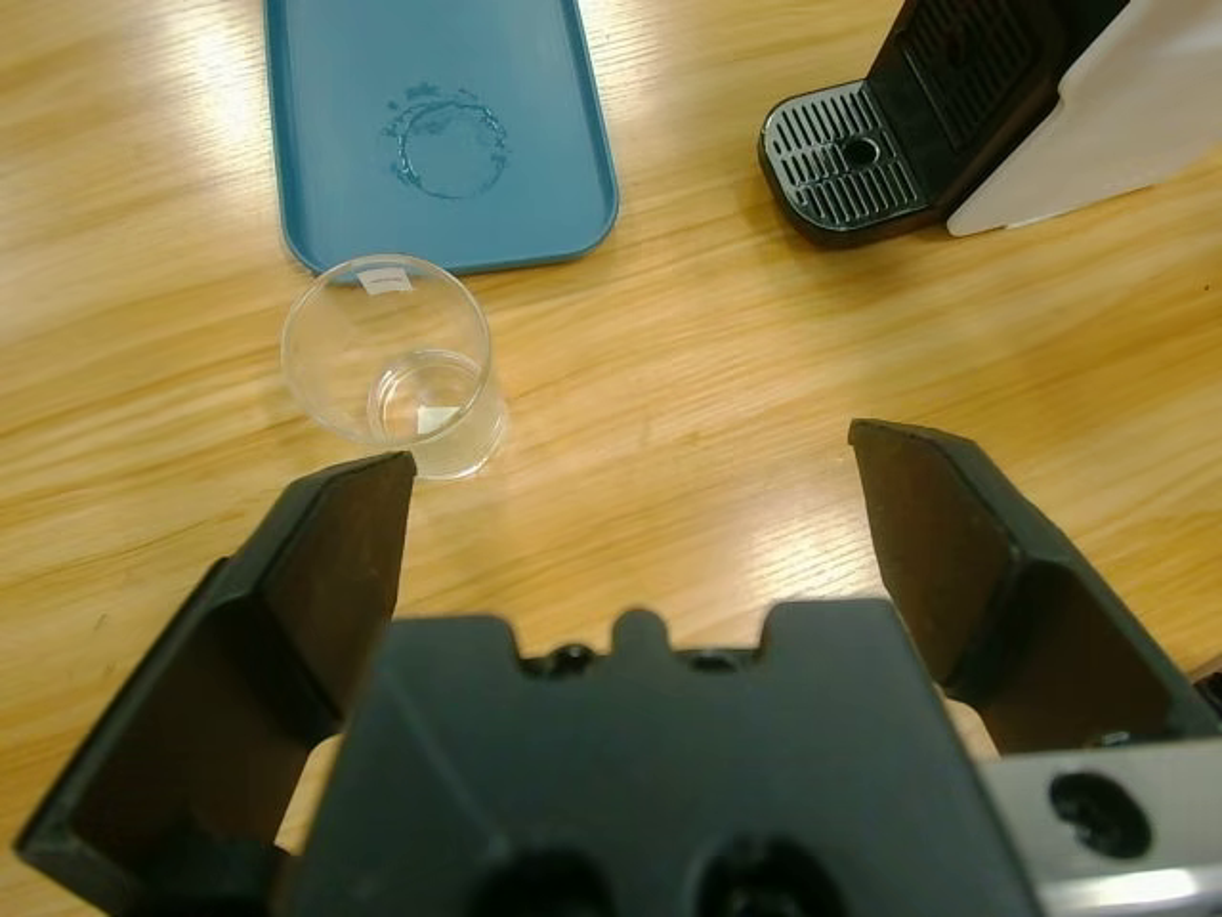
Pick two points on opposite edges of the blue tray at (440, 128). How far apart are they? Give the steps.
Physical size ~ 17.2 cm
Edge pixels: (275, 136), (606, 136)
Apparent size = 606 - 275 = 331 px
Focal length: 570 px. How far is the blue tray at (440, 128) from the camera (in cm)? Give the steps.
Distance = focal length * physical size / apparent size = 570 * 17.2 / 331 = 29.6 cm
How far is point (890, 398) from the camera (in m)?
0.309
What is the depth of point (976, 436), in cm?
31.0
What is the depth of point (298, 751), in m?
0.085
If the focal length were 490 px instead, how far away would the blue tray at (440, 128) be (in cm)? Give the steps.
Distance = focal length * physical size / apparent size = 490 * 17.2 / 331 = 25.5 cm
